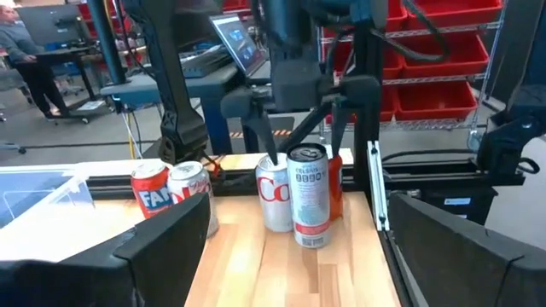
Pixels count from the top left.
Left or right: which way must the jaws travel to line up with the pale can at (188, 182)?
[A] left [B] right
Answer: A
tool tip to the red can at (150, 174), distance please
[A] 21.2 centimeters [B] 69.7 centimeters [C] 38.4 centimeters [D] 11.7 centimeters
Answer: C
Would the hand remain short of the pale can at (188, 182) following a 10 centimeters forward move along its axis?
[A] No [B] Yes
Answer: B
